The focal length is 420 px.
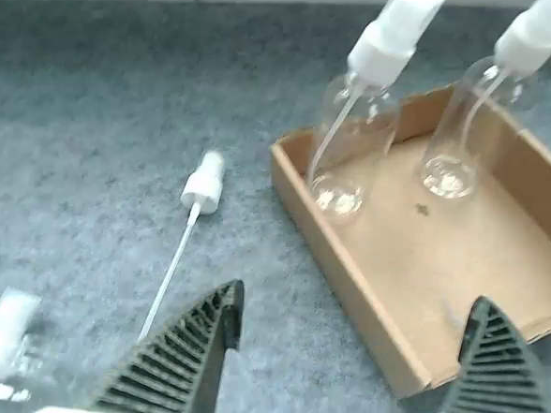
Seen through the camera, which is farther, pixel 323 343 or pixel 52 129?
pixel 52 129

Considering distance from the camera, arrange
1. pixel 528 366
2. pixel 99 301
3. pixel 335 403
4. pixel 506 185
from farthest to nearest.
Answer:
pixel 506 185 → pixel 99 301 → pixel 335 403 → pixel 528 366

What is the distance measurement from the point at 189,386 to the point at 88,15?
1.262 feet

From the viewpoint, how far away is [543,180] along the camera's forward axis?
26.2 centimetres

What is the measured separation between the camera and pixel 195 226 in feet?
0.87

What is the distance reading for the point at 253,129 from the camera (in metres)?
0.31

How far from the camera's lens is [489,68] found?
21.8cm

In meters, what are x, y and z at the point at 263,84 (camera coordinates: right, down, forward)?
(-0.009, -0.098, 0.341)

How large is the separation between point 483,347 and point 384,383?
13.8cm

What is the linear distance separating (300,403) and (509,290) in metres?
0.14

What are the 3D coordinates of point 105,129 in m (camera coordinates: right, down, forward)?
(-0.122, -0.055, 0.306)

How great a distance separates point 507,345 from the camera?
0.09m

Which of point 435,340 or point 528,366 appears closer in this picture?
point 528,366

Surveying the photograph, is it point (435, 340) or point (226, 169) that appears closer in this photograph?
point (435, 340)

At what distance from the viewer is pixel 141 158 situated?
11.53 inches

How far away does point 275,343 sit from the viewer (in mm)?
228

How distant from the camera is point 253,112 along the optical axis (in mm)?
324

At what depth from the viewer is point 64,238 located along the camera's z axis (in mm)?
256

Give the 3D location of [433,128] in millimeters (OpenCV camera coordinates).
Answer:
(116, -57, 312)

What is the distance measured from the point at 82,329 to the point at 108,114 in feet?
0.53

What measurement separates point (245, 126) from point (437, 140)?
0.13 meters

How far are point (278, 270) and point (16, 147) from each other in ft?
0.66

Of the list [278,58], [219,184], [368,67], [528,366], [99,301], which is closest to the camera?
[528,366]
